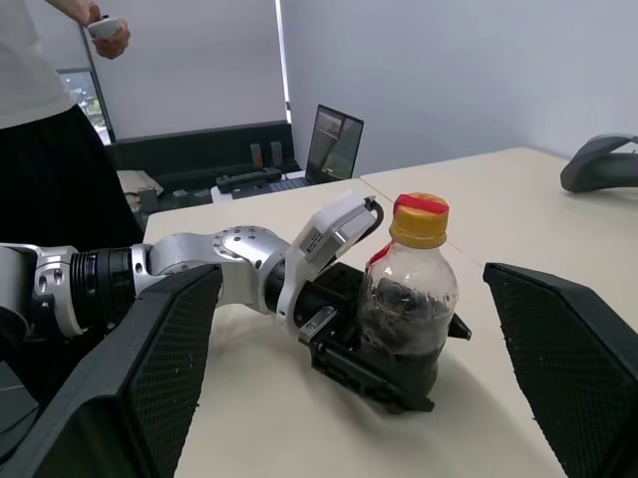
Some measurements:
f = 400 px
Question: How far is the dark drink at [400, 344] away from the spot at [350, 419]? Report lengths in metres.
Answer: 0.084 metres

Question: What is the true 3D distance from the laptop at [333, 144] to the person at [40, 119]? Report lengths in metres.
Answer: 0.626 metres

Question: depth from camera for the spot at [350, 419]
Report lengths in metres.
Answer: 0.286 metres

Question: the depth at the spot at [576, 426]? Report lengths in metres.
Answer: 0.069 metres

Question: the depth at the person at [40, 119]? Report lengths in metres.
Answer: 0.771 metres

